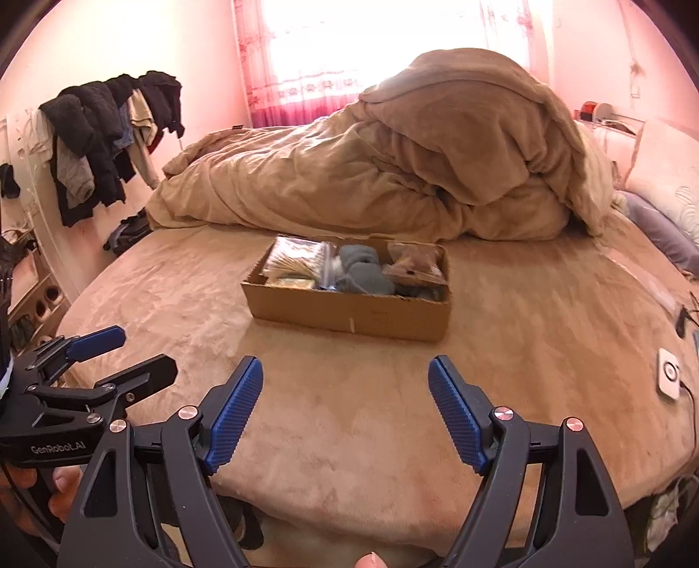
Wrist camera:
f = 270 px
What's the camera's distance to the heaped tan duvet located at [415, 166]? Approximately 0.438m
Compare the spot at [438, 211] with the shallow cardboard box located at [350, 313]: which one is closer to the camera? The shallow cardboard box located at [350, 313]
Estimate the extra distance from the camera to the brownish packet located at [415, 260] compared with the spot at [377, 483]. Approximately 0.115m
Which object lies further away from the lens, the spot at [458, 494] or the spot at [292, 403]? The spot at [292, 403]
